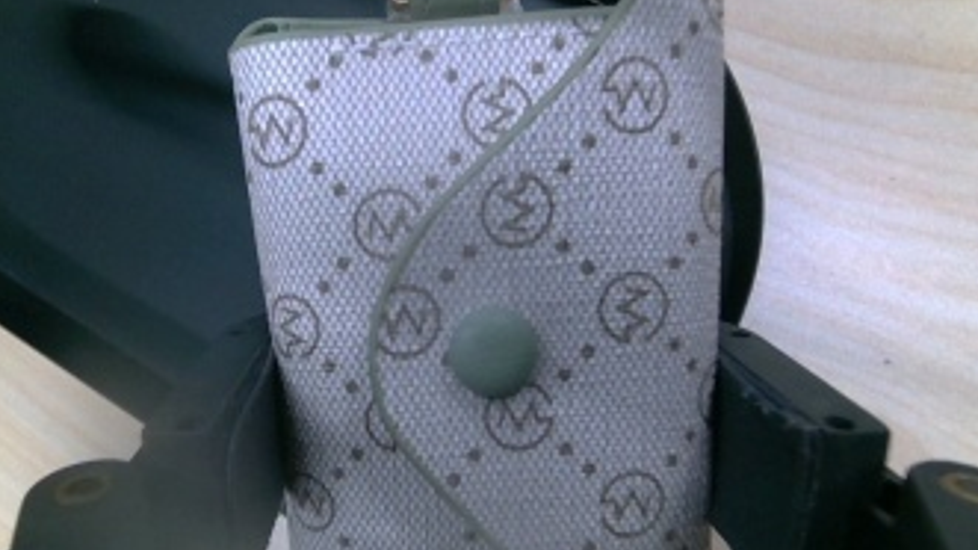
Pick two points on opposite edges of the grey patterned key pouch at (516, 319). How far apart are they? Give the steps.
Real size ≈ 5.4 cm
Opposite edges: (273, 319), (716, 319)
Apparent size = 716 - 273 = 443 px
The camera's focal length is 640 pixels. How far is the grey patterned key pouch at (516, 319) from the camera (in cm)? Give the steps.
Depth = focal length · real size / apparent size = 640 · 5.4 / 443 = 7.8 cm
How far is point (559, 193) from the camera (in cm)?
7.1
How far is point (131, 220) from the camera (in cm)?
21.0
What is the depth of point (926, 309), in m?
0.142
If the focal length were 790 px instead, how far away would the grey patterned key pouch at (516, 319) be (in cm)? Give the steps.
Depth = focal length · real size / apparent size = 790 · 5.4 / 443 = 9.6 cm
